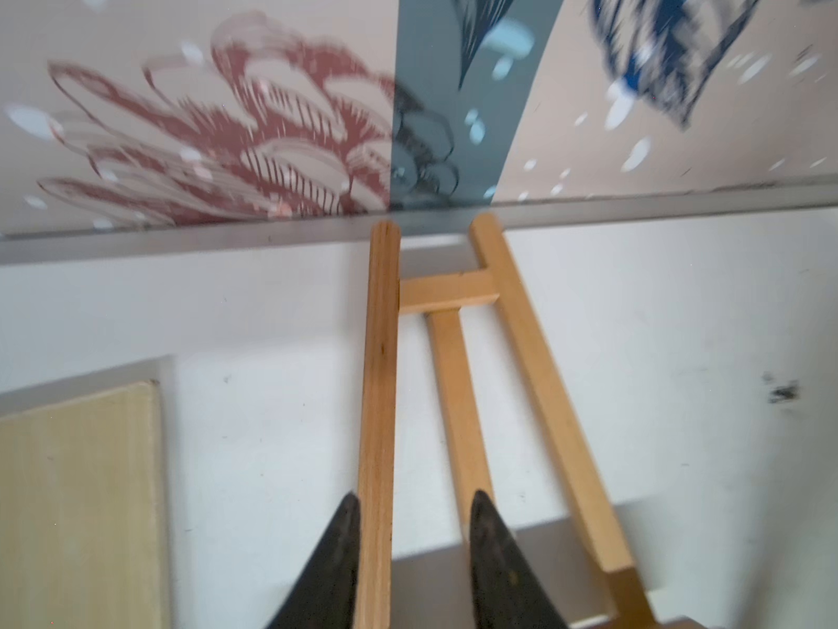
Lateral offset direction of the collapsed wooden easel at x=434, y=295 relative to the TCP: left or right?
right
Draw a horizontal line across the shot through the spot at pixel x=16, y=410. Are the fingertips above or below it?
below
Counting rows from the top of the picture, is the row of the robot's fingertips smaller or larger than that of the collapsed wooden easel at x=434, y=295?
larger
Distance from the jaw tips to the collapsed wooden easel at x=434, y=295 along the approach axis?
131 millimetres
